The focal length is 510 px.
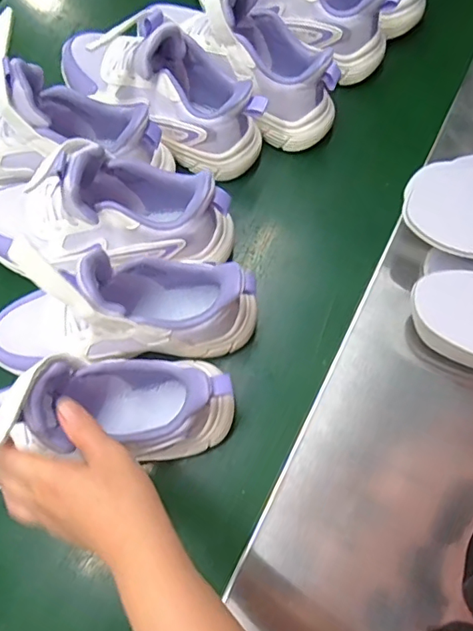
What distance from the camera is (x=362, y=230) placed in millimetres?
572

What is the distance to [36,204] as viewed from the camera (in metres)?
0.468

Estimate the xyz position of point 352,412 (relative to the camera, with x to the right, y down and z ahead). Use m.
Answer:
(0.103, 0.087, 0.456)

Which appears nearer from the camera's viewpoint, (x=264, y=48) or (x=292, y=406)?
(x=292, y=406)

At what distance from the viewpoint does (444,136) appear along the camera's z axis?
544 millimetres

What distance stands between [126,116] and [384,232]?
0.974 feet

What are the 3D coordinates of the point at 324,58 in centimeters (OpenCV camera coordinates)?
(8.0, -23.4, 47.5)

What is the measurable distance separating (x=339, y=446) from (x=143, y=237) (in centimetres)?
24.8

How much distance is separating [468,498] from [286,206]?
0.344 metres

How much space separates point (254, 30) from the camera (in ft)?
1.782

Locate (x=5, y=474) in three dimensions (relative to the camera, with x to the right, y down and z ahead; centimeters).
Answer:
(-14.6, 10.1, 32.2)

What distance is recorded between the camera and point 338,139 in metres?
0.571

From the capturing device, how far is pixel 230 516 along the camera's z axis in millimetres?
492

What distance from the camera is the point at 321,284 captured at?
0.544m

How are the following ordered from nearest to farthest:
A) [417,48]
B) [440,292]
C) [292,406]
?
1. [440,292]
2. [292,406]
3. [417,48]

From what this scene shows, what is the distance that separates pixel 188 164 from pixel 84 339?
0.756 ft

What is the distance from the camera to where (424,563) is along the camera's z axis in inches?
18.32

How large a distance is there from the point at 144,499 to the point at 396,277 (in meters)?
0.367

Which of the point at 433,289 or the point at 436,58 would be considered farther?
the point at 436,58

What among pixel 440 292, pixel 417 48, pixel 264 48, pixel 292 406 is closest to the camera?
pixel 440 292

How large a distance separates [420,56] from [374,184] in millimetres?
178

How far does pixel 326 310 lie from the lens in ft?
1.745
